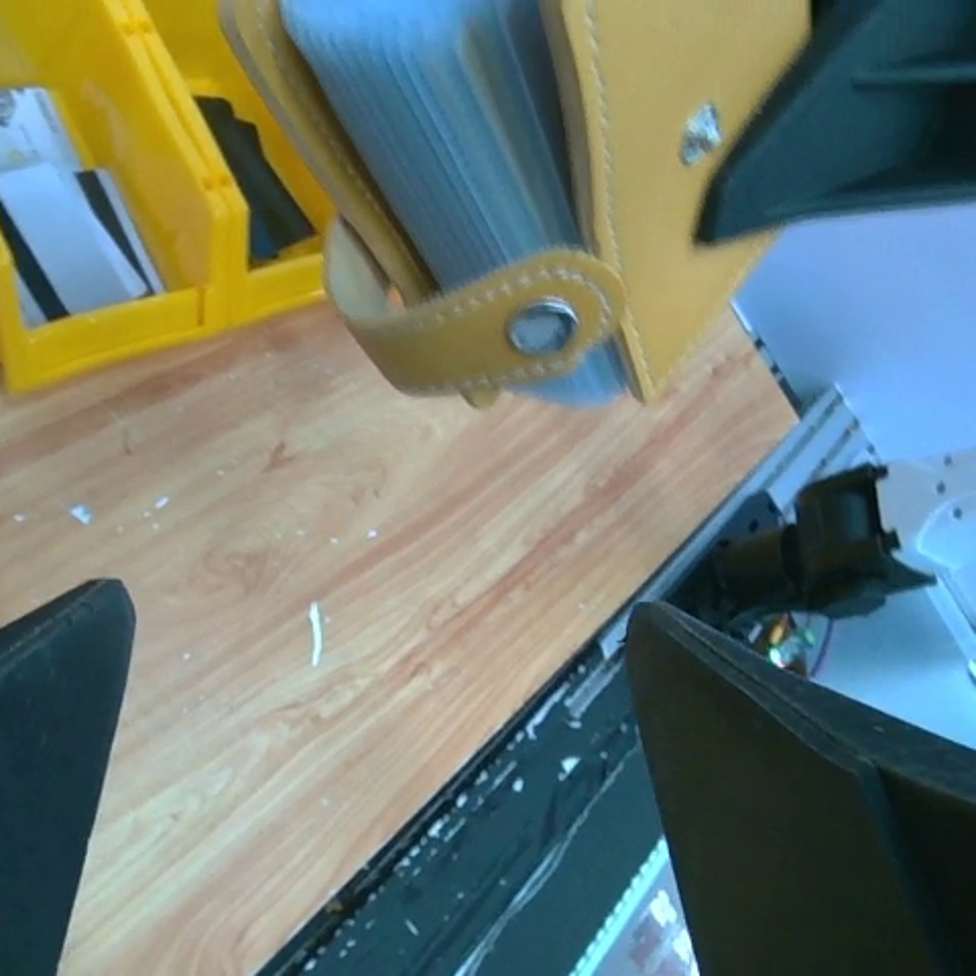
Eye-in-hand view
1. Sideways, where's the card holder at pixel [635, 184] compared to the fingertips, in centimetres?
3.6 centimetres right.
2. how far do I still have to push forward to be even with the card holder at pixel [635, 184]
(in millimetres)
I'd say 30 millimetres.
